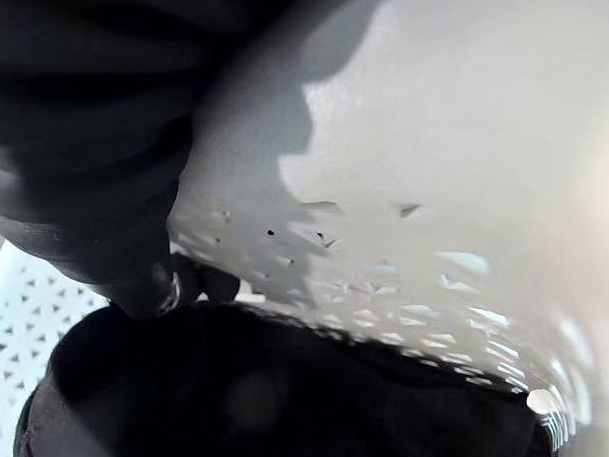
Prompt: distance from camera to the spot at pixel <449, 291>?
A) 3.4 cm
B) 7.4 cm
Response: B) 7.4 cm

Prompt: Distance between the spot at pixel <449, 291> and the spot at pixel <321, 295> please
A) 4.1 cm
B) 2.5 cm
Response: A) 4.1 cm

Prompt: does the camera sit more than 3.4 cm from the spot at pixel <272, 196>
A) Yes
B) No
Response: A) Yes

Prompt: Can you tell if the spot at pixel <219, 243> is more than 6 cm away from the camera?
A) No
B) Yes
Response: B) Yes

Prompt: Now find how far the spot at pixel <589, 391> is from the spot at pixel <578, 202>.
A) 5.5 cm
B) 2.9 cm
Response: A) 5.5 cm

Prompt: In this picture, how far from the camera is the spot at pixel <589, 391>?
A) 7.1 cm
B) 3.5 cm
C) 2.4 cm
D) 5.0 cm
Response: A) 7.1 cm

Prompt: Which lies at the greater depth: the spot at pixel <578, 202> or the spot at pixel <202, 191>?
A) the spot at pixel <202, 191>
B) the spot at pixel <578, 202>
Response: A) the spot at pixel <202, 191>

